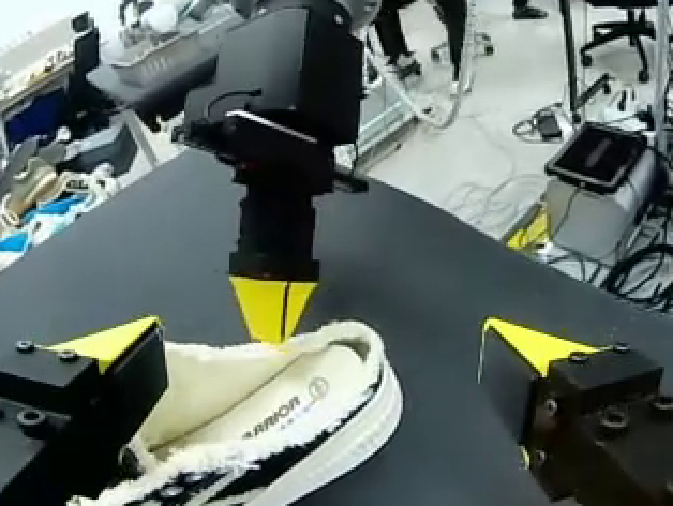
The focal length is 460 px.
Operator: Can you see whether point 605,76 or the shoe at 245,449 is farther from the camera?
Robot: Point 605,76.
